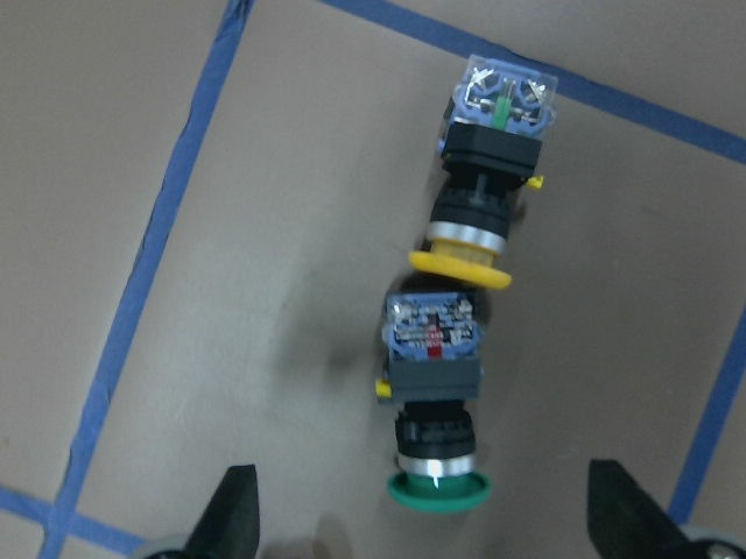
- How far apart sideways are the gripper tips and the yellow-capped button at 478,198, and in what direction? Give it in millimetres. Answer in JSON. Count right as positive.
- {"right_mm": 23}
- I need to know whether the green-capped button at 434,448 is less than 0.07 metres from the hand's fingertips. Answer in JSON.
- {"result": true}
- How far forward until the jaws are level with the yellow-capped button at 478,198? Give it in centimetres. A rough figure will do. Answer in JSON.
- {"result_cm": 4}
